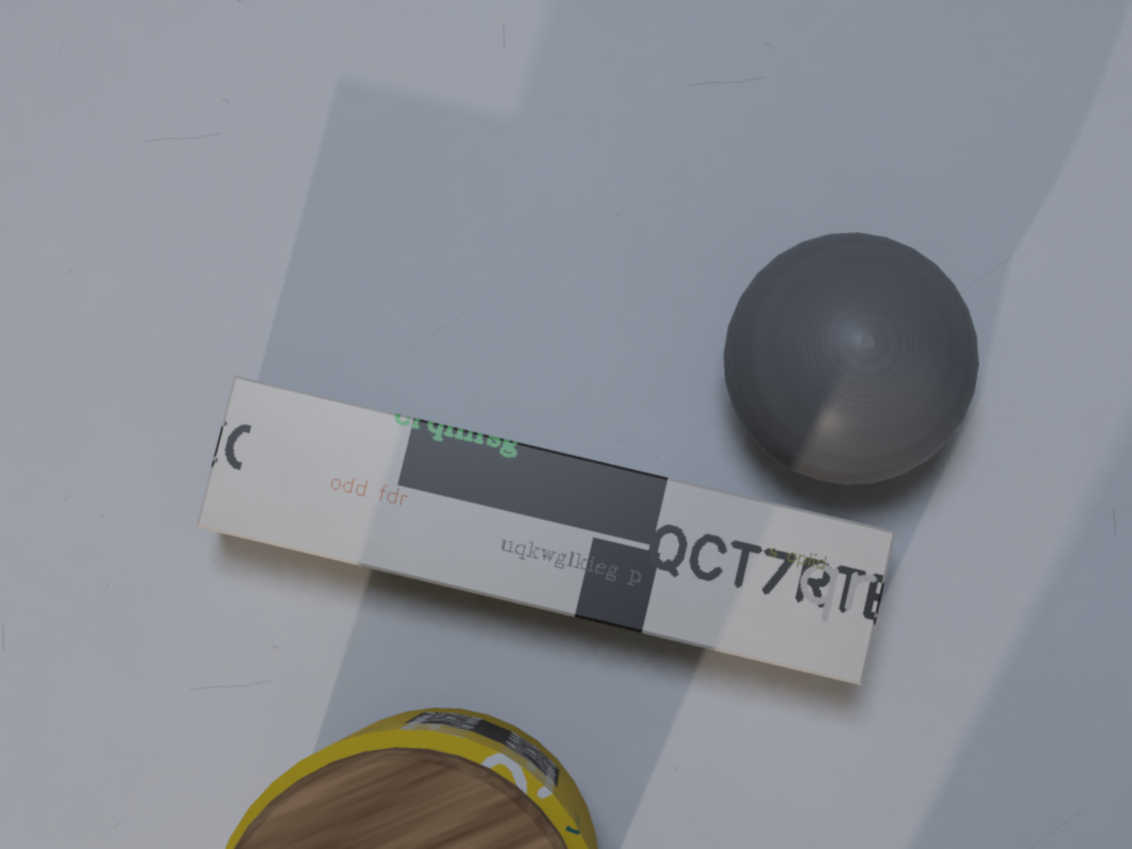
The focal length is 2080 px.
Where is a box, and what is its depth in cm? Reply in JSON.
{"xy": [547, 529], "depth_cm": 54.2}
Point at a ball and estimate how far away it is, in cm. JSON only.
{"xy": [851, 358], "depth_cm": 51.6}
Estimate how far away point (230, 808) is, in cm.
57.2
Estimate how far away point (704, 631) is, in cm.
54.0
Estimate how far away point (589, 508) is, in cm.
54.3
